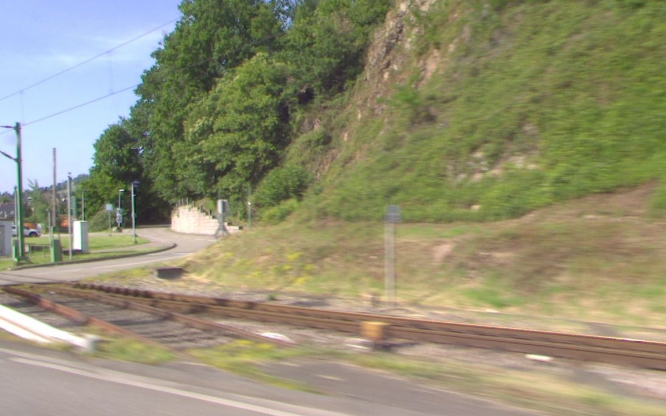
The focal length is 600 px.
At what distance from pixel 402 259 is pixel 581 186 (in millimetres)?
5440

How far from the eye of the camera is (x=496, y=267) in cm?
1447

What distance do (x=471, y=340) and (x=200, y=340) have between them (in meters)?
4.43

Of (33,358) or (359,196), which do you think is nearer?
(33,358)

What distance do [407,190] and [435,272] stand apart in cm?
700

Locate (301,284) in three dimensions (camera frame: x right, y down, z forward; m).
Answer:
(-0.94, 2.29, 18.64)

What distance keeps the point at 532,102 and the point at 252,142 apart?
4878cm

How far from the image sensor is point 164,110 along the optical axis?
7695cm

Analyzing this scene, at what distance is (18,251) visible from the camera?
124ft

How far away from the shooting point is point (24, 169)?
34.3m

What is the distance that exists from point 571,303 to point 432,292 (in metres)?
3.88

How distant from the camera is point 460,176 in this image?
21313 mm

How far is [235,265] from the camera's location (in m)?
22.8

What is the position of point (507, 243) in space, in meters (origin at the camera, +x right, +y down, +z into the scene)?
(4.52, 0.89, 15.10)

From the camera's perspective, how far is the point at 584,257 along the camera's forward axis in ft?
42.3

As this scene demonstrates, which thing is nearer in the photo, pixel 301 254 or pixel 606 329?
pixel 606 329

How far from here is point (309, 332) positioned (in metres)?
10.3

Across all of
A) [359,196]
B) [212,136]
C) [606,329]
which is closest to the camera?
[606,329]

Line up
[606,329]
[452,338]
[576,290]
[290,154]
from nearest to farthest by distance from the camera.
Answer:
[452,338] < [606,329] < [576,290] < [290,154]

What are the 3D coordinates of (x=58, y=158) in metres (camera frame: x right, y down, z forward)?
(-14.41, -2.51, 33.05)

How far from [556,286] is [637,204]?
3.99 m

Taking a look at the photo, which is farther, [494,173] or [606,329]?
[494,173]

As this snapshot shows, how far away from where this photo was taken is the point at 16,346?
832 cm
